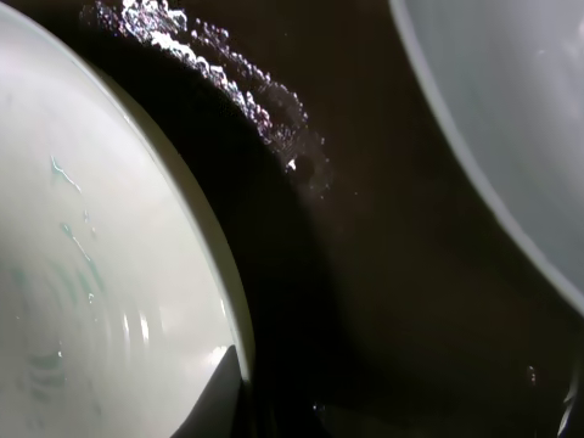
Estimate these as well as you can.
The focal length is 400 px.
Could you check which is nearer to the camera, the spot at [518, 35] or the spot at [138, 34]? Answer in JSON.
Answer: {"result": "spot at [518, 35]"}
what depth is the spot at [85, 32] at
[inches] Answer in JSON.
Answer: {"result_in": 3.8}
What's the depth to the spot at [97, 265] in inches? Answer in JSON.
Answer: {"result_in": 4.1}
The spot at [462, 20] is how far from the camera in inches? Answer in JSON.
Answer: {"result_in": 2.8}
